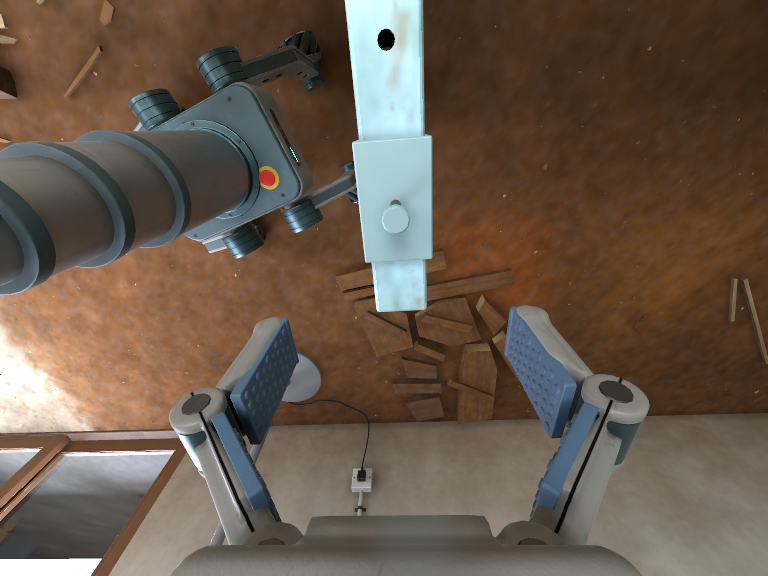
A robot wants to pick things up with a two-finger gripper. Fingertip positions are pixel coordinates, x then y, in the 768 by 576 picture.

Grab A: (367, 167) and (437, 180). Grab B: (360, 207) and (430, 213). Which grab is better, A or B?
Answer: B

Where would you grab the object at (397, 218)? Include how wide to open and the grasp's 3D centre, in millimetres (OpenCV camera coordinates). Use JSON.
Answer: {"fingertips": [[368, 210], [423, 208]], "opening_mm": 39, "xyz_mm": [8, -56, 218]}

